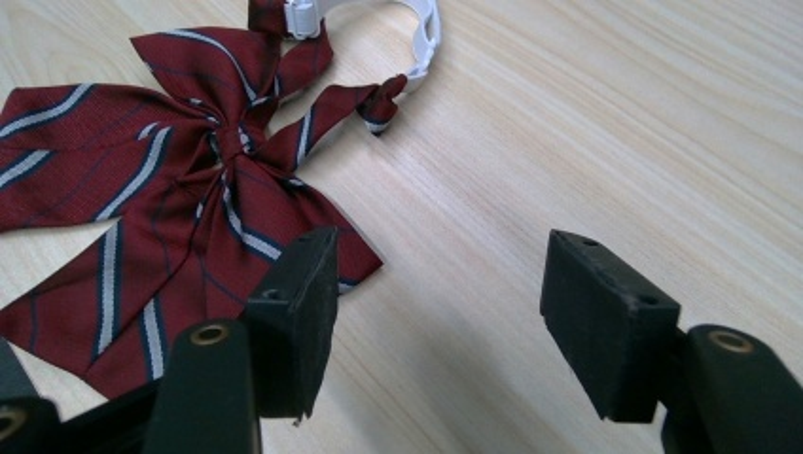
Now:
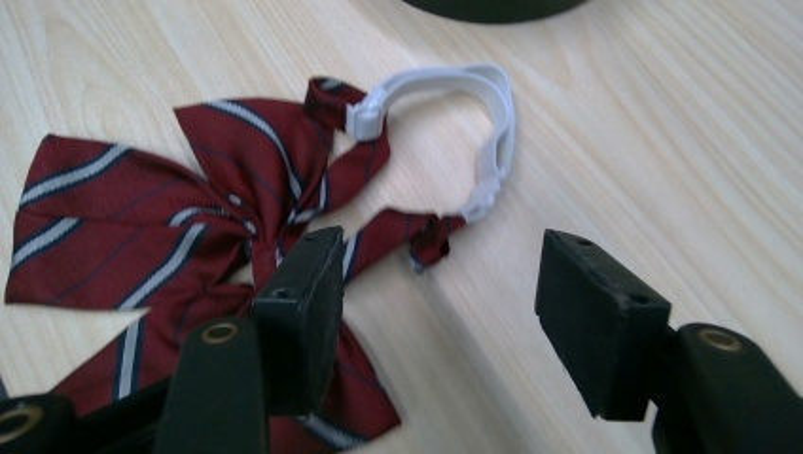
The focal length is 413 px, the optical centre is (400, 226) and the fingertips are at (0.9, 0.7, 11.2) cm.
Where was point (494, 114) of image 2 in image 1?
[419, 10]
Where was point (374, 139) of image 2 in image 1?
[314, 36]
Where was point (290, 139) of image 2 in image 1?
[240, 51]
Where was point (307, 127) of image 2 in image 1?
[255, 41]
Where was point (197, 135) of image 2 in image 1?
[155, 58]
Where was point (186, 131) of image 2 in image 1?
[144, 57]
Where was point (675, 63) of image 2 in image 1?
out of view
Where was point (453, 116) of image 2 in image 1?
[385, 22]
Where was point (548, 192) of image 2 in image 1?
[480, 61]
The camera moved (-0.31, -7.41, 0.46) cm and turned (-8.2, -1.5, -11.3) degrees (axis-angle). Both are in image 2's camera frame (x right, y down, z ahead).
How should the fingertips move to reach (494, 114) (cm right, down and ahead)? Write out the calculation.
Same point in image 1: (419, 10)
Lens distortion: small
Without the rotation = (419, 10) rotated by (8.2, 1.5, 11.3) degrees = (484, -62)
Parallax in y = -62 - 114 = -176 px
Pixels from centre = -62 - 226 = -288 px
Depth = (focal length * move down - pixels from centre * move ahead) / parallax = (413 * (-7.41) - (-288) * 0.46) / (-176) = (-3060.33 - (-132.48)) / (-176) = -2927.85 / (-176) = 16.6 cm
Right of the camera = (x - centre x) * depth / focal length = (494 - 400) * 16.6 / 413 = 3.8 cm
Down from the camera = (y - centre y) * depth / focal length = (114 - 226) * 16.6 / 413 = -4.5 cm
Offset = (right, down, depth) - fingertips = (3.8, -4.5, 16.6) - (0.9, 0.7, 11.2) = (2.9, -5.2, 5.4) cm
Would closing now pinch that exact spot? no
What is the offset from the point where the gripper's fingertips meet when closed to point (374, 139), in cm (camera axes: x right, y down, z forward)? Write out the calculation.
Same point in image 1: (314, 36)
Lens distortion: small
Without the rotation = (314, 36) rotated by (8.2, 1.5, 11.3) degrees = (366, -54)
Parallax in y = -54 - 139 = -193 px
Pixels from centre = -54 - 226 = -280 px
Depth = (focal length * move down - pixels from centre * move ahead) / parallax = (413 * (-7.41) - (-280) * 0.46) / (-193) = (-3060.33 - (-128.8)) / (-193) = -2931.53 / (-193) = 15.2 cm
Right of the camera = (x - centre x) * depth / focal length = (374 - 400) * 15.2 / 413 = -1.0 cm
Down from the camera = (y - centre y) * depth / focal length = (139 - 226) * 15.2 / 413 = -3.2 cm
Offset = (right, down, depth) - fingertips = (-1.0, -3.2, 15.2) - (0.9, 0.7, 11.2) = (-1.9, -3.9, 4.0) cm
Would closing now pinch that exact spot? no
